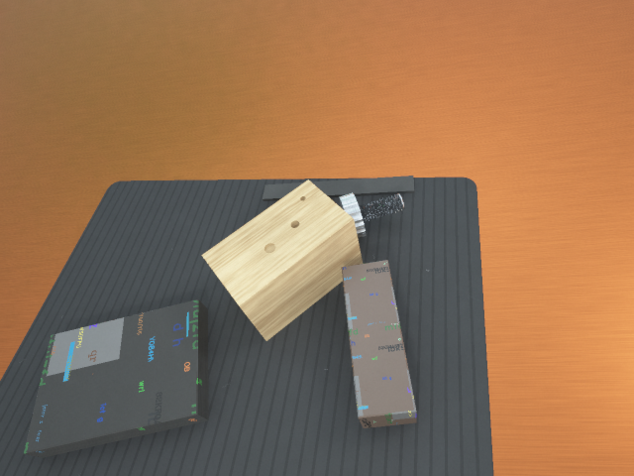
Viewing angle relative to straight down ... 37 deg
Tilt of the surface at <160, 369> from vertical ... 90 deg
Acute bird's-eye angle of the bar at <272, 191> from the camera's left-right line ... 5 deg
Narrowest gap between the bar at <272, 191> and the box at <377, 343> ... 9 centimeters
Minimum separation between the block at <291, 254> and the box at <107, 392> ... 2 centimeters
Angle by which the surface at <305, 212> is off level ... 0 deg
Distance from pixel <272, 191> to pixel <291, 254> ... 14 centimeters
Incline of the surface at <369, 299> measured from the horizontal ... 0 deg
